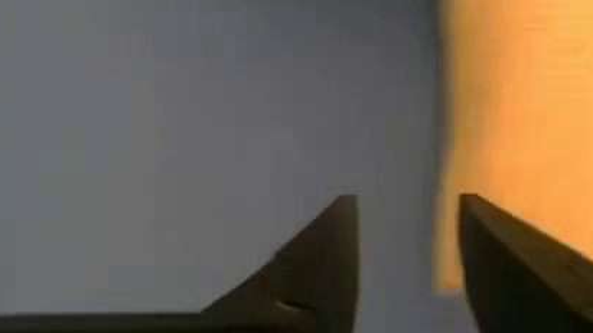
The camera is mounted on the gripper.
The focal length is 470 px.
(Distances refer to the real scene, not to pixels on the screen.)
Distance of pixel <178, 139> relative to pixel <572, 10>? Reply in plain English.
They're about 14.4 cm apart.

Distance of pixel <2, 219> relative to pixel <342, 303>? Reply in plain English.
They're about 16.9 cm apart.

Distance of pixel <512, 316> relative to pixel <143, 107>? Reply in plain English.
They're about 15.8 cm apart.

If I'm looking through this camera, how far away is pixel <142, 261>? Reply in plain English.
Maybe 17.8 cm.

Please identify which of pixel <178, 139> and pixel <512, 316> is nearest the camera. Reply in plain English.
Pixel <512, 316>.

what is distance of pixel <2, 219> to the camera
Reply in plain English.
Somewhere near 19.7 cm.

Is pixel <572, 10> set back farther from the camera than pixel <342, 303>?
yes

